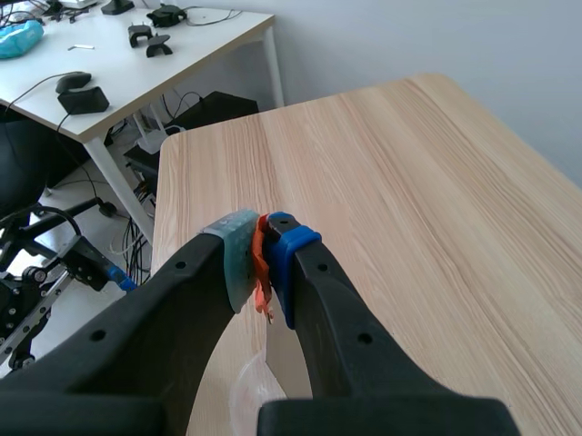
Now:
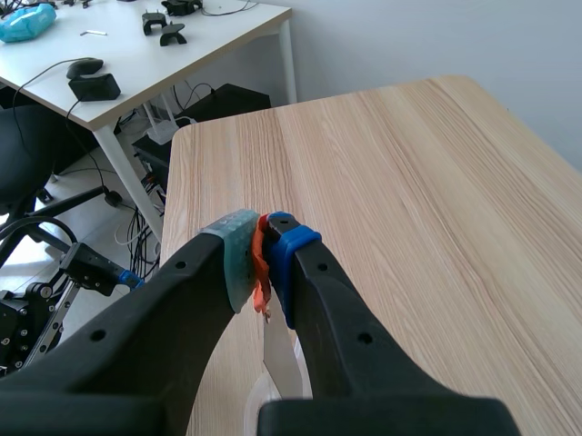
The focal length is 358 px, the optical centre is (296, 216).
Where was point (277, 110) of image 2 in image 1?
[261, 115]
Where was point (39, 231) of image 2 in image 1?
[35, 244]
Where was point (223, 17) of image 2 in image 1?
[207, 27]
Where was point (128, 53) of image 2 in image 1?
[116, 65]
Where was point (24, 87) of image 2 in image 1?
[14, 103]
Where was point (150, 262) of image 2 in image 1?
[146, 270]
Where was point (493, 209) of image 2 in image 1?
[468, 201]
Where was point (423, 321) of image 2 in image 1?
[403, 309]
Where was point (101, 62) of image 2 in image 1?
[89, 75]
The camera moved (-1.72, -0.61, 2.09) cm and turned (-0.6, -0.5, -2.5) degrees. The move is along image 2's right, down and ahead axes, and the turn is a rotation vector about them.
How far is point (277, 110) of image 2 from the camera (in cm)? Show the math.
Match in image 1: (261, 115)
Lens distortion: small
With the camera's turn undone = (261, 115) rotated by (0.6, 0.5, 2.5) degrees = (269, 110)
Shift in x = 269 - 277 = -8 px, too small to triangulate
Estimated depth ~ 69.5 cm
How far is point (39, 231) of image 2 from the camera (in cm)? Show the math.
Match in image 1: (35, 244)
Lens distortion: small
With the camera's turn undone = (35, 244) rotated by (0.6, 0.5, 2.5) degrees = (39, 229)
Shift in y = 229 - 231 = -2 px, too small to triangulate
Estimated depth ~ 136.0 cm
